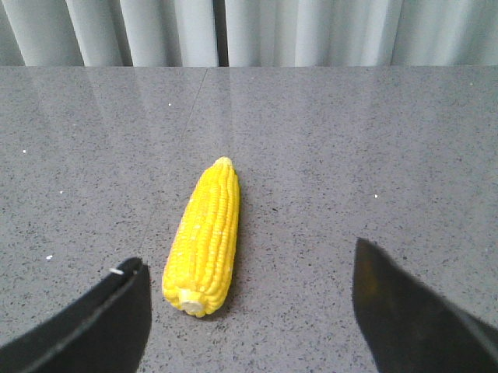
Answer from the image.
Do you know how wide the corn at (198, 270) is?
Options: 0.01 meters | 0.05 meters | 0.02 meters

0.05 meters

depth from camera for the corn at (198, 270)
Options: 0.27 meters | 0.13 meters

0.27 meters

